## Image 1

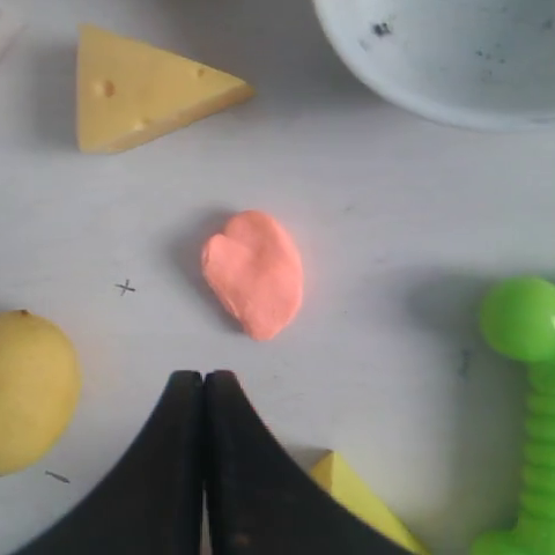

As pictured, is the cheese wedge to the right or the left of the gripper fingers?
left
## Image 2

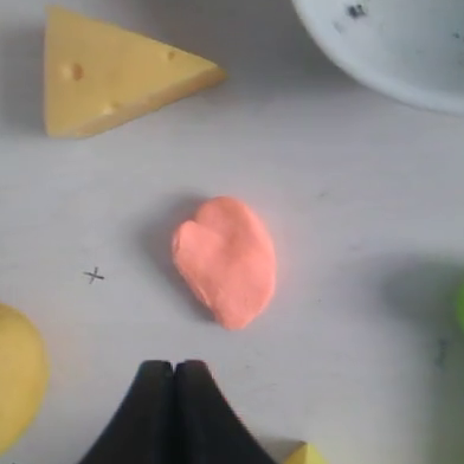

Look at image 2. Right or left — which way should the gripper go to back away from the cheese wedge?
right
